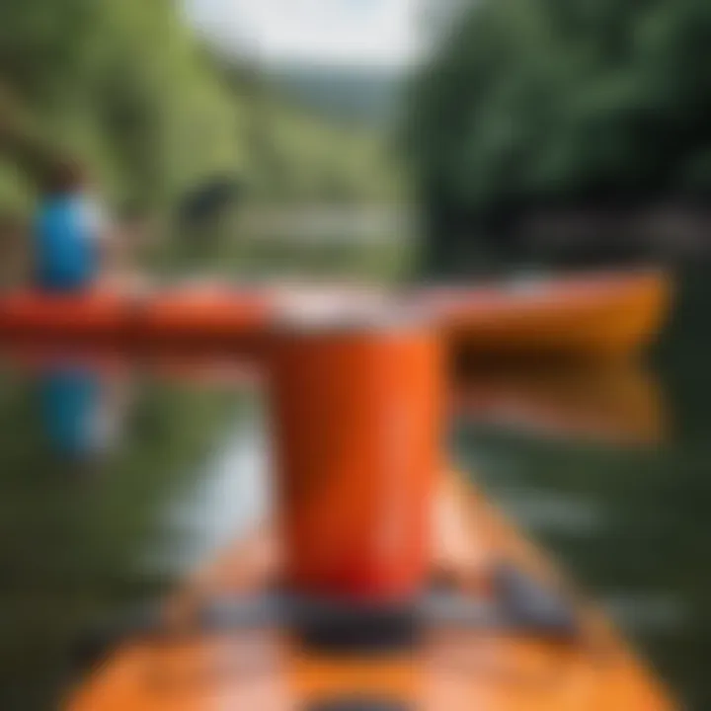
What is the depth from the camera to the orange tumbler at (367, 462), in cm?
176.5
